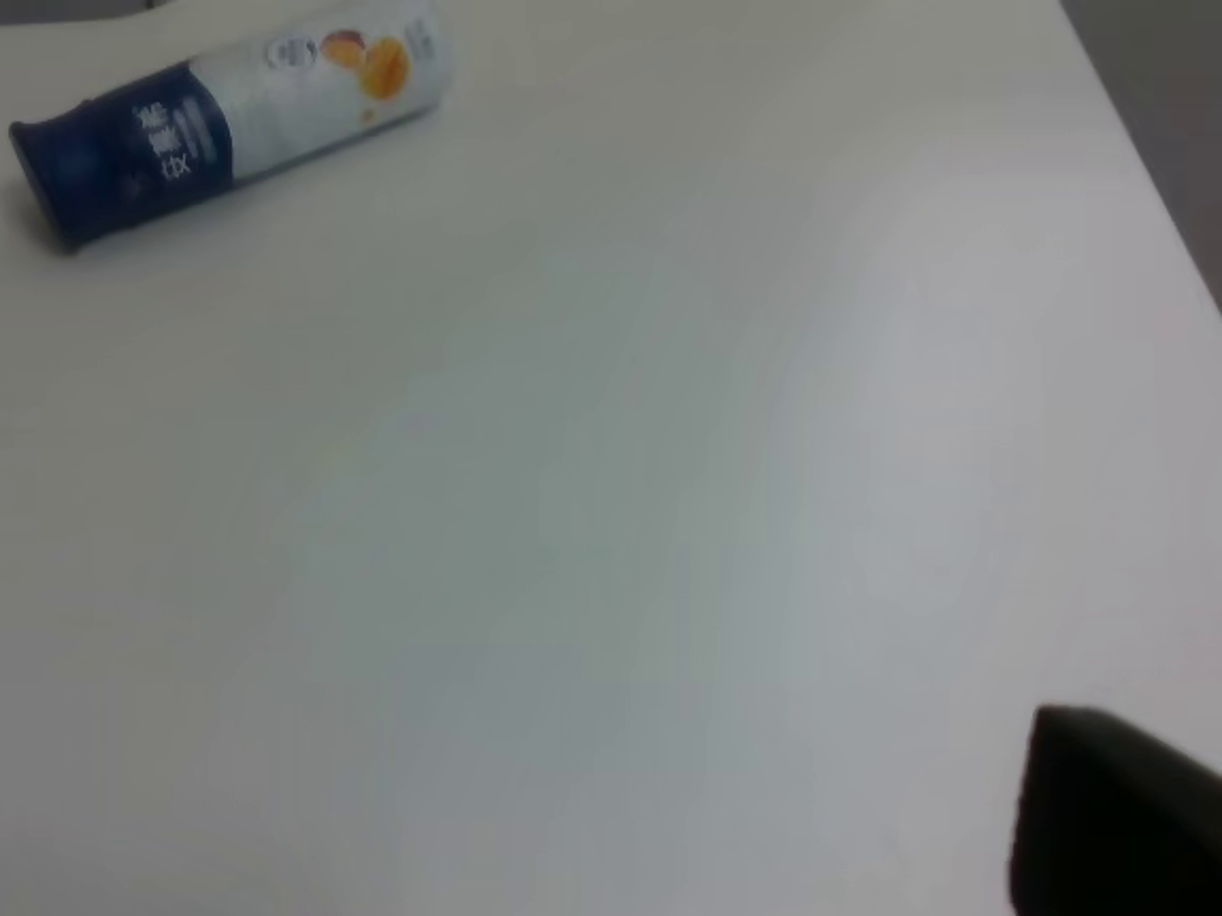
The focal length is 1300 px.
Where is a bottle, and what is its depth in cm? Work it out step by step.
Location: (145, 150)
Edges: (34, 189), (443, 37)
Apparent span = √((443 - 34)² + (189 - 37)²) = 436 px
Physical span ≈ 17.2 cm
Depth = focal length · physical span / apparent span = 1300 · 17.2 / 436 = 51.3 cm
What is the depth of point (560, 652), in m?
0.421
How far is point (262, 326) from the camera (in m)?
0.496
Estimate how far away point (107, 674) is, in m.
0.414
